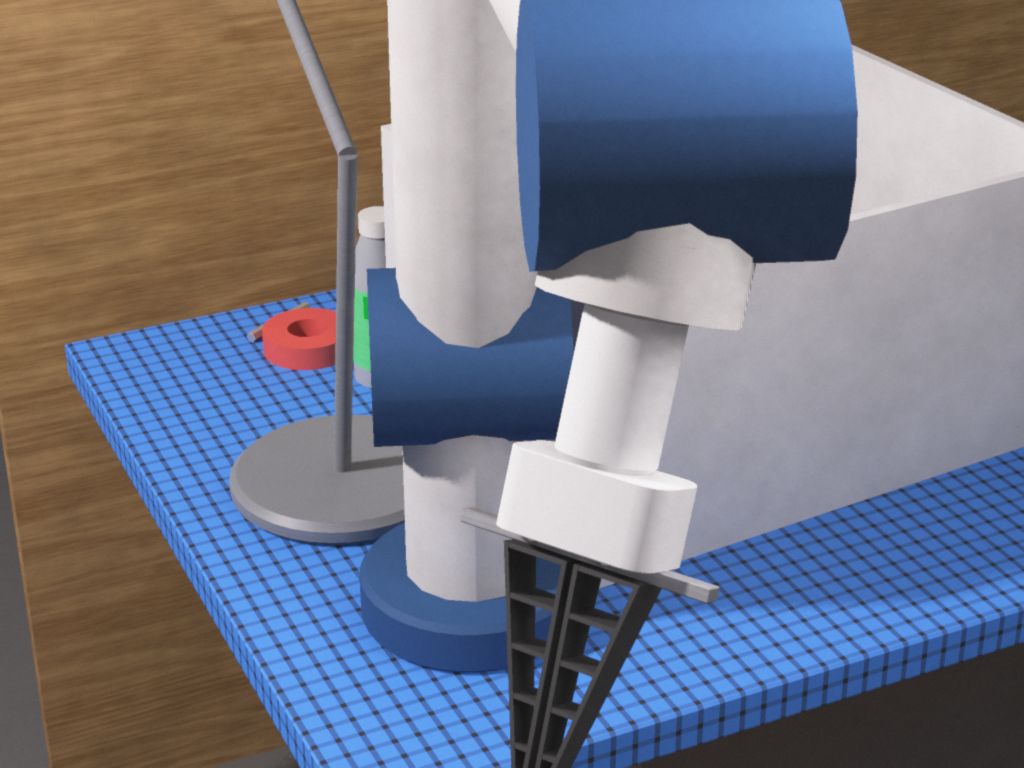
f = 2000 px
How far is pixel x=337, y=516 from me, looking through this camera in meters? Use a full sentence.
Seen from the camera, pixel x=337, y=516 lies at a depth of 1.35 m.
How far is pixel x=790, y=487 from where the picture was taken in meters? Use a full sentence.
The estimated depth of pixel x=790, y=487 from the camera is 1.35 m.
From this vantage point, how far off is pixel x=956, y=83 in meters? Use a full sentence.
Seen from the camera, pixel x=956, y=83 lies at a depth of 2.28 m.
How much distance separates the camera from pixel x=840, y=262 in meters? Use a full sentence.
Judging by eye, pixel x=840, y=262 is 1.29 m from the camera.
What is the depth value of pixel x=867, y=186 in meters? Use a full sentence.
The image puts pixel x=867, y=186 at a depth of 1.59 m.
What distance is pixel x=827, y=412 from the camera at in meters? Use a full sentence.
The image puts pixel x=827, y=412 at a depth of 1.34 m.
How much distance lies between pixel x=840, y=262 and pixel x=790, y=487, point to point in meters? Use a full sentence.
The distance separating pixel x=840, y=262 and pixel x=790, y=487 is roughly 0.16 m.
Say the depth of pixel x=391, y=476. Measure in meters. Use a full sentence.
From where the picture was taken, pixel x=391, y=476 is about 1.39 m away.
